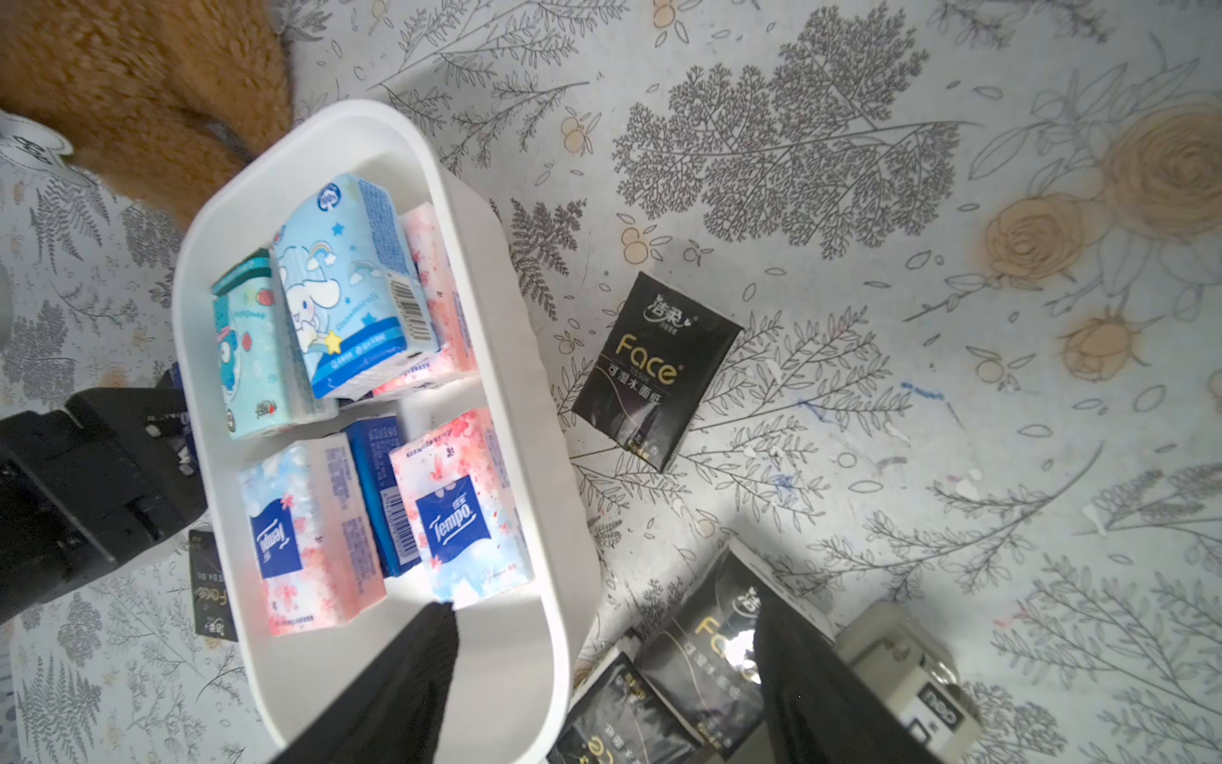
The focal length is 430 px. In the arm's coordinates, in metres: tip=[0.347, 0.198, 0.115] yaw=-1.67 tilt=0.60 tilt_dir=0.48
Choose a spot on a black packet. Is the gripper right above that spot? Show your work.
Black packet: pixel (668, 343)
Spot straight below the gripper: (686, 512)
Offset right in the picture ≈ -0.003 m
Offset up in the picture ≈ 0.067 m
Picture right, in the arm's axes = (cos(yaw), sin(yaw)) = (cos(-1.67), sin(-1.67)) = (-0.099, -0.995)
Picture up, in the arm's axes = (-sin(yaw), cos(yaw)) = (0.995, -0.099)
Move = offset right * picture right + offset up * picture up = -0.003 * (-0.099, -0.995) + 0.067 * (0.995, -0.099) = (0.067, -0.004) m
Goal = tip + move = (0.347, 0.198) + (0.067, -0.004) = (0.414, 0.194) m
Length of the move = sqrt(0.067^2 + (-0.004)^2) = 0.067 m
Lined up (within 0.02 m)? 0.067 >= 0.02, so no
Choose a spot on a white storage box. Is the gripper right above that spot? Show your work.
White storage box: pixel (524, 632)
Spot straight below the gripper: (686, 512)
Offset right in the picture ≈ -0.080 m
Offset up in the picture ≈ -0.063 m
Picture right, in the arm's axes = (cos(yaw), sin(yaw)) = (cos(-1.67), sin(-1.67)) = (-0.099, -0.995)
Picture up, in the arm's axes = (-sin(yaw), cos(yaw)) = (0.995, -0.099)
Move = offset right * picture right + offset up * picture up = -0.080 * (-0.099, -0.995) + (-0.063) * (0.995, -0.099) = (-0.055, 0.086) m
Goal = tip + move = (0.347, 0.198) + (-0.055, 0.086) = (0.292, 0.284) m
Length of the move = sqrt((-0.055)^2 + 0.086^2) = 0.102 m
Lined up (within 0.02 m)? 0.102 >= 0.02, so no
